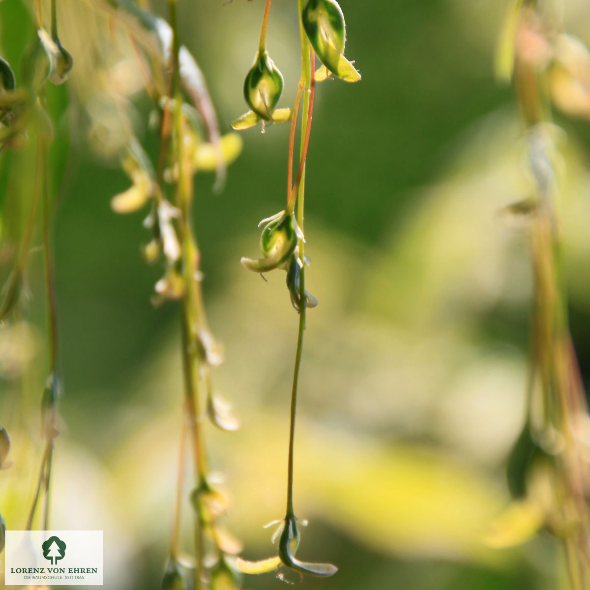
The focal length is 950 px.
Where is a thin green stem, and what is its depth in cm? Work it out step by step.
Pixel: (47, 265)
Edge pixels: (42, 139), (53, 371)
Apparent size = √((53 − 42)² + (371 − 139)²) = 232 px
Real size ≈ 2.4 cm
Depth = focal length × real size ÷ apparent size = 950 × 2.4 ÷ 232 = 9.8 cm
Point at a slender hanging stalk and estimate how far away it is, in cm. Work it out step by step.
Pixel: (299, 191)
Edge pixels: (288, 516), (303, 0)
Apparent size = √((303 − 288)² + (516 − 0)²) = 516 px
Real size ≈ 4.6 cm
Depth = focal length × real size ÷ apparent size = 950 × 4.6 ÷ 516 = 8.5 cm
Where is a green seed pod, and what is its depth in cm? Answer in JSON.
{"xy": [263, 86], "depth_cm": 8.5}
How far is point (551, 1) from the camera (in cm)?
11.9
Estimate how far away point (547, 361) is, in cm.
11.6
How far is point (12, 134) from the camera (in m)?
0.09
